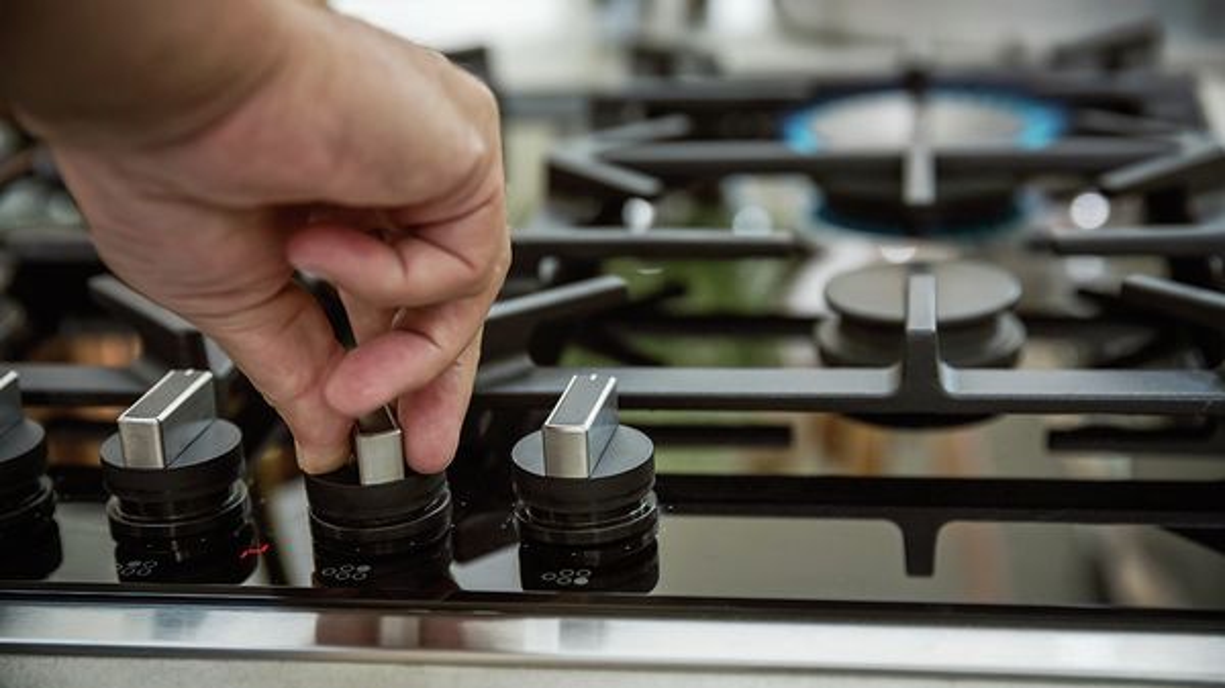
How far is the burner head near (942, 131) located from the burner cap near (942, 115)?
14 millimetres
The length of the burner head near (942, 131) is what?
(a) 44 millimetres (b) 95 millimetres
b
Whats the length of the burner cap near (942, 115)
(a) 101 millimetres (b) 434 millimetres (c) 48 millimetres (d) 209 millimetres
a
